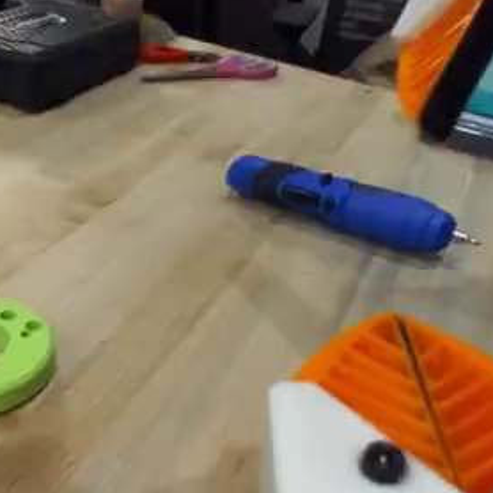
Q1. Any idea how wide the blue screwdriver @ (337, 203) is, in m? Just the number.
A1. 0.045

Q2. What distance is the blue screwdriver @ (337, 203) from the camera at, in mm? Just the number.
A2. 551

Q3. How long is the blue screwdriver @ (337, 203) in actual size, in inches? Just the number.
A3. 9.2

